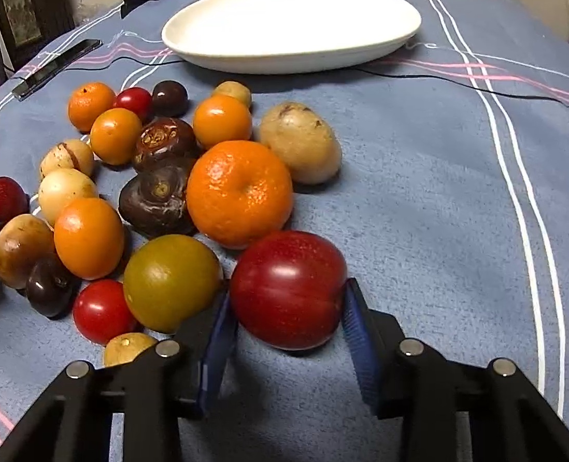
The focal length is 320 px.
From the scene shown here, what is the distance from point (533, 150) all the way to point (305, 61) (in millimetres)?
167

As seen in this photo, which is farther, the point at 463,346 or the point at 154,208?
the point at 154,208

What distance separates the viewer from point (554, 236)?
12.4cm

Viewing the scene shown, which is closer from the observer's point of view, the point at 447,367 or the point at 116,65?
the point at 447,367

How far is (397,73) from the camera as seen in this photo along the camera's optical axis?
21.6 centimetres

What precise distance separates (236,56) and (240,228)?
0.14 metres

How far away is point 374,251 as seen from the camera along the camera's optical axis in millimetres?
136

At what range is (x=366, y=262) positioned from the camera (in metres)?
0.13

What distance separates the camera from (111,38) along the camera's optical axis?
14.75 inches

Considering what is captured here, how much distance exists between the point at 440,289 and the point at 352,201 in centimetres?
6.0

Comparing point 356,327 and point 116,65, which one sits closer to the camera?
point 356,327

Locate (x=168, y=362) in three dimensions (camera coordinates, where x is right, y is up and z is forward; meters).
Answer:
(-0.029, -0.033, 0.071)

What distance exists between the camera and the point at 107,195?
0.577ft

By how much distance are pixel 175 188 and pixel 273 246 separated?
0.07m

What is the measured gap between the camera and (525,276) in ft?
0.38

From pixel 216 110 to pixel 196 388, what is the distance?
0.470ft

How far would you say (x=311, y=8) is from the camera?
31.0cm

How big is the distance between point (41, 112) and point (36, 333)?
0.28 m

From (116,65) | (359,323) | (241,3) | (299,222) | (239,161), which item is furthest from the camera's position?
(241,3)

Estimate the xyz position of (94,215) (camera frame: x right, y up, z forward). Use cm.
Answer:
(-8.6, 0.5, 12.5)

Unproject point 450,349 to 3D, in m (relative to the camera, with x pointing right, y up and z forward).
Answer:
(0.064, -0.048, 0.106)

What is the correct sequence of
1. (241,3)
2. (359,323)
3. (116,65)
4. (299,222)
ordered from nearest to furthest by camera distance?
(359,323) < (299,222) < (116,65) < (241,3)

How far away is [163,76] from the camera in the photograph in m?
0.26
